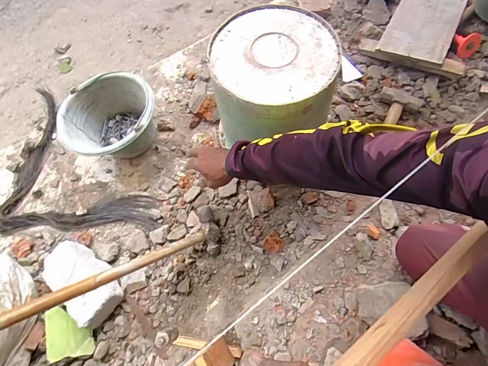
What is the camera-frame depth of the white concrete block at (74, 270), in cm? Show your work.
Opposite edges: (54, 248), (111, 314)
Physical size parallel to the image plane ≈ 20.9 cm
Apparent size = sqrt((111 - 54)^2 + (314 - 248)^2) = 87 px
Focal length ≈ 290 px
Depth = focal length * physical size / apparent size = 290 * 20.9 / 87 = 69.7 cm
